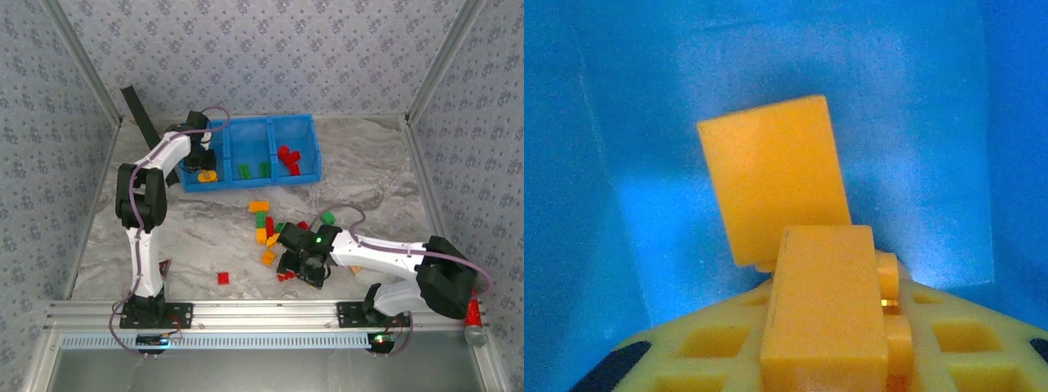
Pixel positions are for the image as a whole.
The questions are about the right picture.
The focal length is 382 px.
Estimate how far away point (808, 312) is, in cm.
6.3
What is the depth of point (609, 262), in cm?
11.6
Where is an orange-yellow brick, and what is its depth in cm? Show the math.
Position in the image: (822, 285)
Edges: (769, 308), (881, 308)
Size in pixels = 881 - 769 = 112 px
Real size ≈ 1.9 cm
Distance = focal length × real size / size in pixels = 382 × 1.9 / 112 = 6.5 cm
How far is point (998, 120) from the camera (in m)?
0.12
